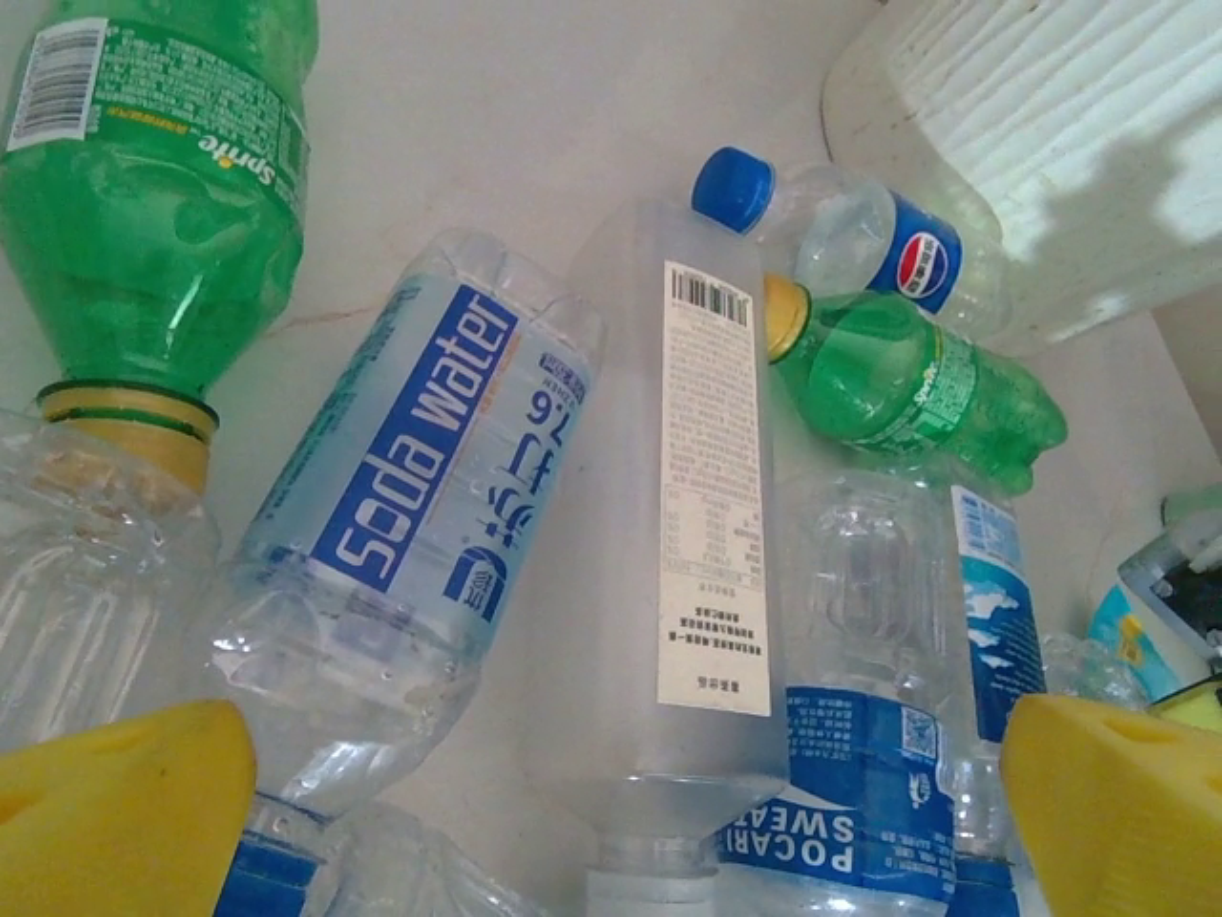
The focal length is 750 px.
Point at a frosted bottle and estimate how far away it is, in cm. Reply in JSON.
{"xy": [673, 574], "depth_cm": 18.1}
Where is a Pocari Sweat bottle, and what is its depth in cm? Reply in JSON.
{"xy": [898, 765], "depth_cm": 19.2}
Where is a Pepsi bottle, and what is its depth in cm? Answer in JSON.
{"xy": [860, 230], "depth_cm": 29.4}
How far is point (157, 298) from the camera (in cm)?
15.2
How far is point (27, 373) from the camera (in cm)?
17.4
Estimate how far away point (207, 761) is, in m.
0.086
